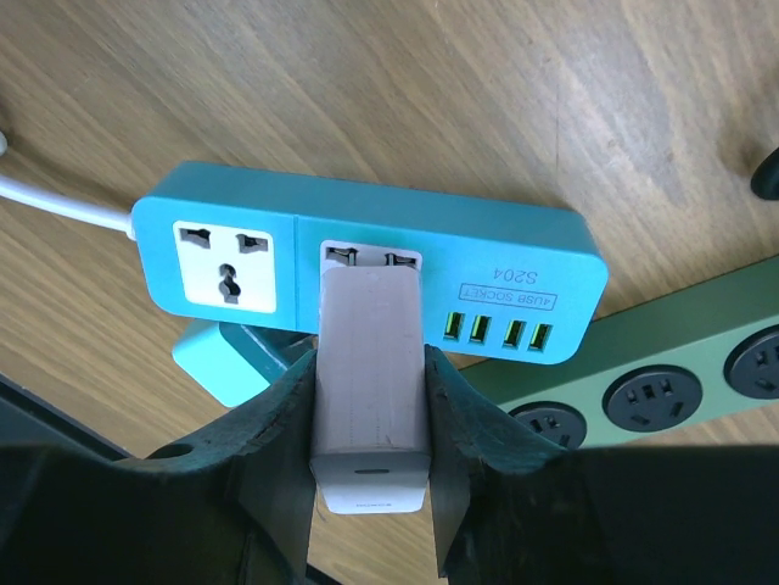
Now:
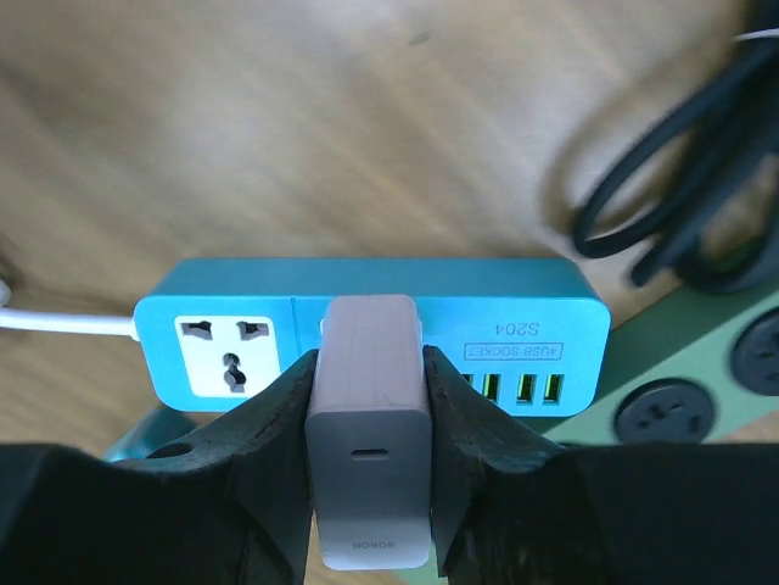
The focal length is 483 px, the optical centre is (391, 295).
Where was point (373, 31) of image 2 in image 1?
out of view
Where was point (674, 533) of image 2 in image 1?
on the gripper
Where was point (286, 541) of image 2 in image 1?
on the gripper
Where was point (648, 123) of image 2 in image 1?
out of view
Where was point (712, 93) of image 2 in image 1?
out of view
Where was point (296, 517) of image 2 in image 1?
on the gripper
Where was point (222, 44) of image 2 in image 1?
out of view
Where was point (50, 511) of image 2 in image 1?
on the gripper
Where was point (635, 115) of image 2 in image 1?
out of view
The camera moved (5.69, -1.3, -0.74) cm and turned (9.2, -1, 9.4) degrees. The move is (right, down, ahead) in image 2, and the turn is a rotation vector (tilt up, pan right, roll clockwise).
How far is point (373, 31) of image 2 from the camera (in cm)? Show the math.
In image 1: out of view, so can't triangulate
Estimated depth ≈ 14.3 cm
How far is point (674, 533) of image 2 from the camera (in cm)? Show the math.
In image 1: it moves with the camera, so can't triangulate
Estimated depth ≈ 3.1 cm
